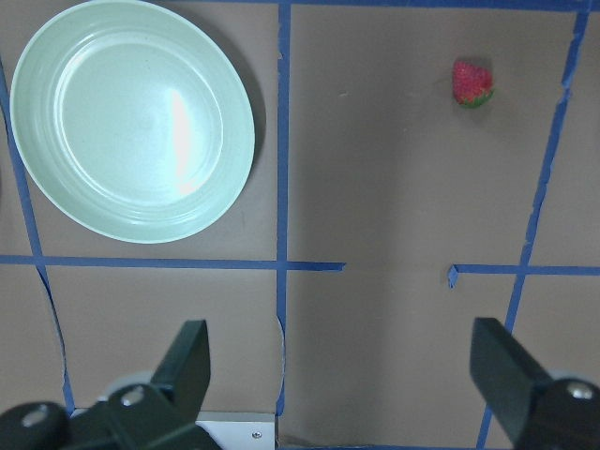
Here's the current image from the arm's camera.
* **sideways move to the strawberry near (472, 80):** 11.4 centimetres to the right
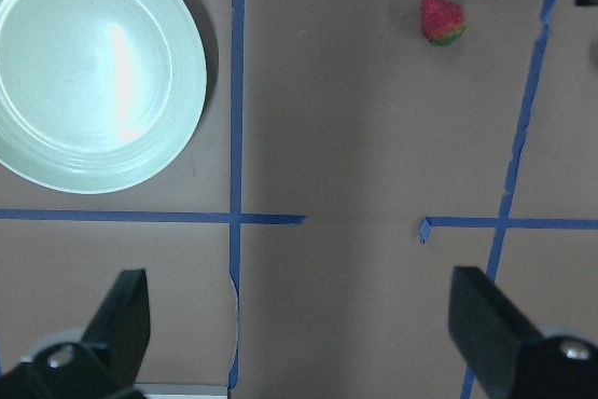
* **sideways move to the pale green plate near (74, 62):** 16.4 centimetres to the left
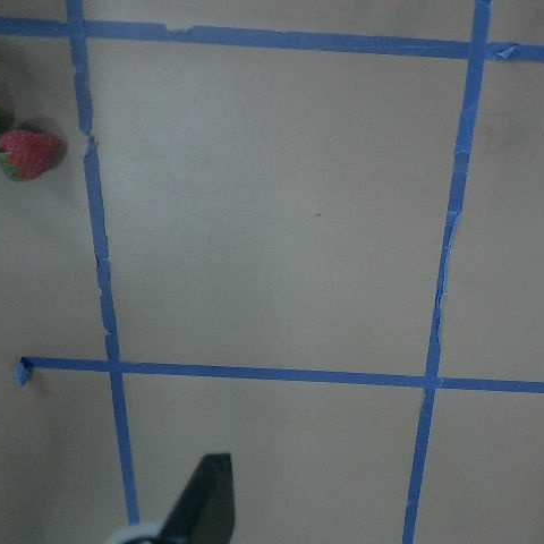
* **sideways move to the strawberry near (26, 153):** 21.3 centimetres to the left
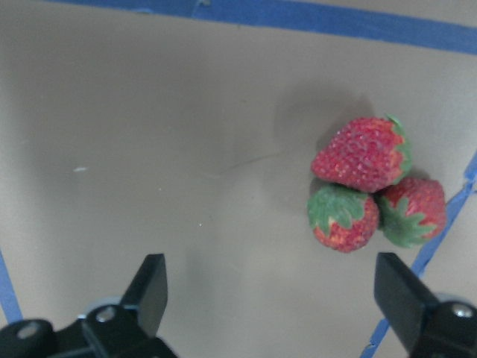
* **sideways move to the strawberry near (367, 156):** 3.7 centimetres to the right
